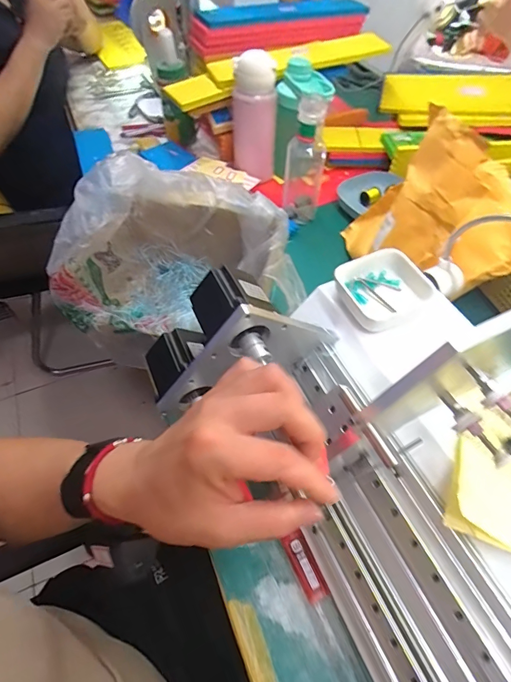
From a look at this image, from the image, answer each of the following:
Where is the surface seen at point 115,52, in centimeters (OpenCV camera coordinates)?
(-43.6, -89.8, 121.9)

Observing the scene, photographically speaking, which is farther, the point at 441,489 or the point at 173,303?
the point at 173,303

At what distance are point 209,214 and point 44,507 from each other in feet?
1.239

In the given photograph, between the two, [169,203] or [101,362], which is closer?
[169,203]

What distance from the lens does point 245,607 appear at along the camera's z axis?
0.374 metres

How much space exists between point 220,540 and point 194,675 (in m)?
0.366

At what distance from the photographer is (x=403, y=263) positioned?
16.22 inches

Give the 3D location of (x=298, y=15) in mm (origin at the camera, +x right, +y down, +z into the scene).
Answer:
(87, -653, 785)

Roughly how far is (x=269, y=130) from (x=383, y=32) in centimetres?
54.7

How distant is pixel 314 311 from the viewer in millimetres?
436

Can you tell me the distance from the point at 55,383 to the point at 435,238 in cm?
128.8

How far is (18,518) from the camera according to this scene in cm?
34.5

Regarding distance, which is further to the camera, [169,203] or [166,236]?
[166,236]

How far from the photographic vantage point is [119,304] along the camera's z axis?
546 mm

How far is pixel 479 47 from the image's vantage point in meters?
1.131

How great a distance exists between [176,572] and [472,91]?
1.039 meters

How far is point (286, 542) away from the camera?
399mm

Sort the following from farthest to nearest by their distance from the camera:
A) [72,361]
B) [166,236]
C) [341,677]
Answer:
[72,361]
[166,236]
[341,677]

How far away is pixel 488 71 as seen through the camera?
800mm

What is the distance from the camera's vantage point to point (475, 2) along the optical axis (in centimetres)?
98.0

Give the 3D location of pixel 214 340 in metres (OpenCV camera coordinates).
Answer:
(-0.034, -0.001, 0.326)

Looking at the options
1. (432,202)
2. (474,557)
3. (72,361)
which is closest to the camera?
(474,557)

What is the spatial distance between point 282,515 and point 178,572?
1.164 feet
